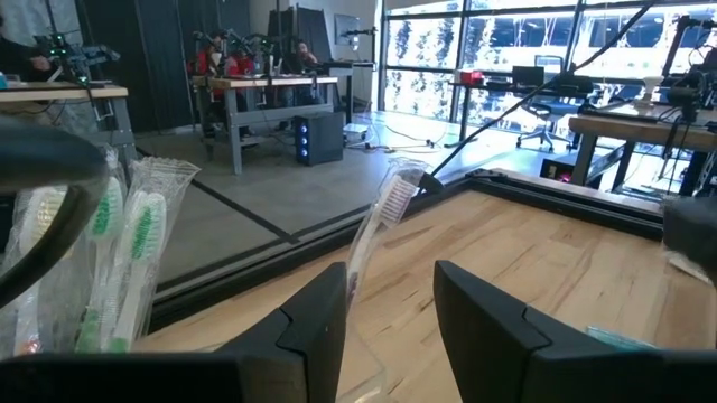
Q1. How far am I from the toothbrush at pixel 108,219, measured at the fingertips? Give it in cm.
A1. The toothbrush at pixel 108,219 is 14.4 cm away.

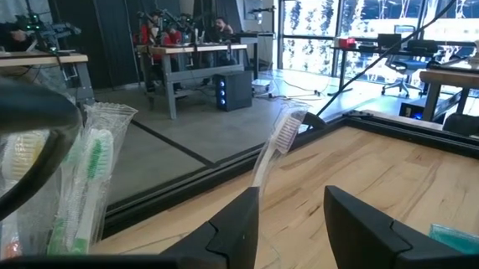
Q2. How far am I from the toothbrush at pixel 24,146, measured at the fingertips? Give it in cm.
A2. The toothbrush at pixel 24,146 is 16.0 cm away.

